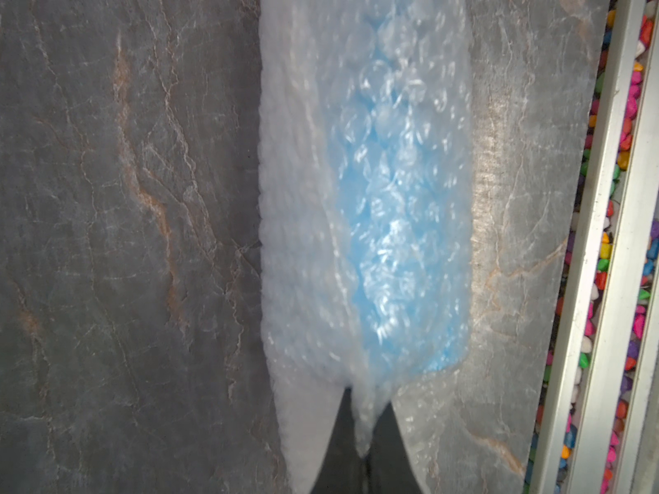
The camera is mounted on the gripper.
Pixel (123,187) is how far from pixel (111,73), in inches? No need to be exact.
approx 3 in
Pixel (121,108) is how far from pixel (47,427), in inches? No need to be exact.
approx 8 in
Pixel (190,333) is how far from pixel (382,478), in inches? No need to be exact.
approx 7 in
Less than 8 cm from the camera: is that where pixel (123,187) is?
No
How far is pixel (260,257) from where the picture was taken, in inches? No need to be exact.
It's 7 in away.
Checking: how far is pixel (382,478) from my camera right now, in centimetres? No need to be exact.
Pixel (382,478) sits about 6 cm away.
